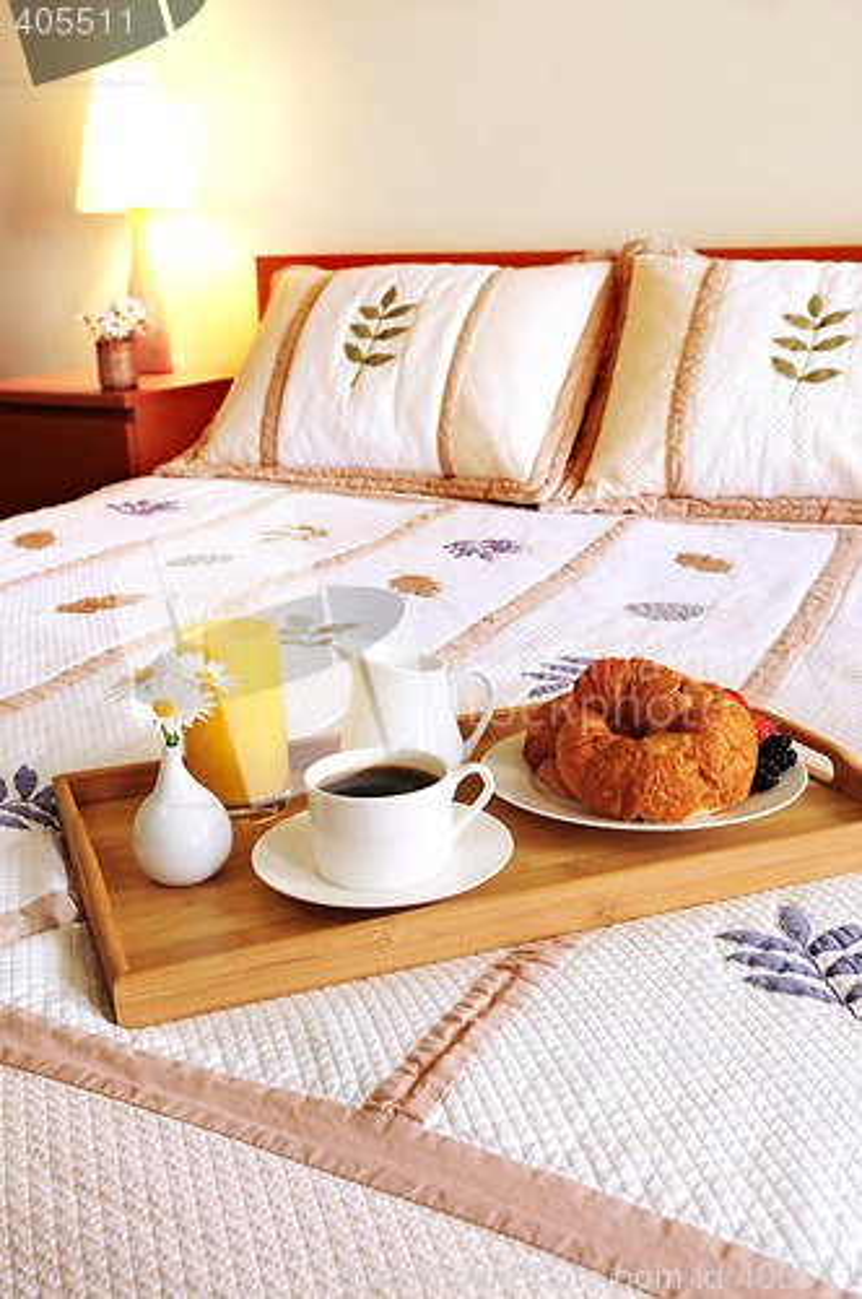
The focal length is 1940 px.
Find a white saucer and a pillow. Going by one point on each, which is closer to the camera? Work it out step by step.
White saucer: pixel (310, 887), depth ≈ 114.6 cm
Pillow: pixel (419, 380), depth ≈ 263.6 cm
Depths: 114.6 < 263.6
Closer: white saucer
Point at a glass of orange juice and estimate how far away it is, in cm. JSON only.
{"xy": [242, 718], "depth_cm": 127.7}
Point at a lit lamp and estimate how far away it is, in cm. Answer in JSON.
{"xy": [133, 183], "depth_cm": 335.8}
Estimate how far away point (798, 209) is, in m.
2.893
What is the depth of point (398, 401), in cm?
264.7
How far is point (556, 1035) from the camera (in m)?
1.087
